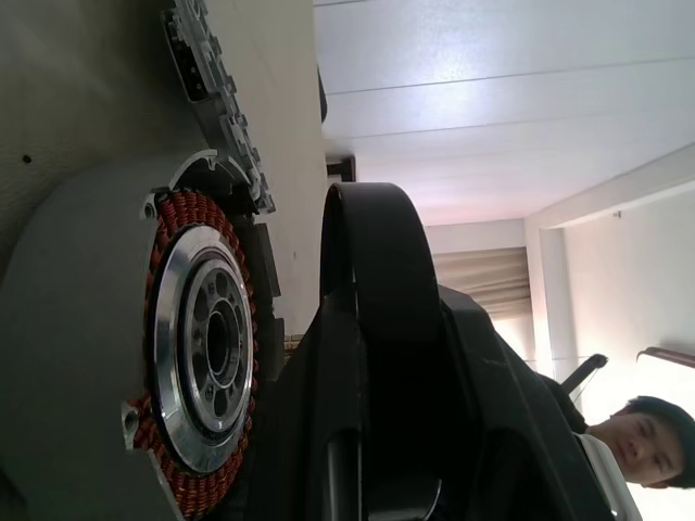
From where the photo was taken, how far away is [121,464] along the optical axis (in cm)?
6.9

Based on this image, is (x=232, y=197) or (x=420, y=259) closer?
(x=420, y=259)

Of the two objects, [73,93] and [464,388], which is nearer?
[464,388]

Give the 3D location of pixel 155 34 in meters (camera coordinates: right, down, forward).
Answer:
(-0.059, -0.071, 0.129)

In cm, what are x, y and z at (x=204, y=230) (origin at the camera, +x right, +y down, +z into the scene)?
(-3.7, -0.8, 11.2)

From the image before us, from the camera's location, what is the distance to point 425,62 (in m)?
1.042

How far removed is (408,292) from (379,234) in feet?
0.046

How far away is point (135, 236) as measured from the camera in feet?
0.259

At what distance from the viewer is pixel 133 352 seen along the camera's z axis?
71mm

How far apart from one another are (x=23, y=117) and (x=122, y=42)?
46mm

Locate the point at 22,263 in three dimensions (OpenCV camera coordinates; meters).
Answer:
(-0.057, 0.000, 0.073)

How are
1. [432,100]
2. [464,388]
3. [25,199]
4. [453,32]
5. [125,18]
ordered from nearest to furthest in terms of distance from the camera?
1. [464,388]
2. [25,199]
3. [125,18]
4. [453,32]
5. [432,100]

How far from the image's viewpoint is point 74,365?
69 millimetres

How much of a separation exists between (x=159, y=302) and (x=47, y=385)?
2.5 centimetres

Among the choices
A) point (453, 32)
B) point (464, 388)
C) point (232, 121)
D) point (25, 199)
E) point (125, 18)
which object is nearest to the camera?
point (464, 388)

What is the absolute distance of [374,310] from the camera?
0.233 ft

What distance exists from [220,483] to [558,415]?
0.092 metres

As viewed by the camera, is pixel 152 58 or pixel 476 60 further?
pixel 476 60

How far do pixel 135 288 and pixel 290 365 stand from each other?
0.031 meters

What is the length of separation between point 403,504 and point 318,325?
0.112 ft

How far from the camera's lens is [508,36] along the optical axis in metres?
0.949

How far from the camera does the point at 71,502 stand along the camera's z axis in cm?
6.8

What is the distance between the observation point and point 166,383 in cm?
8.9
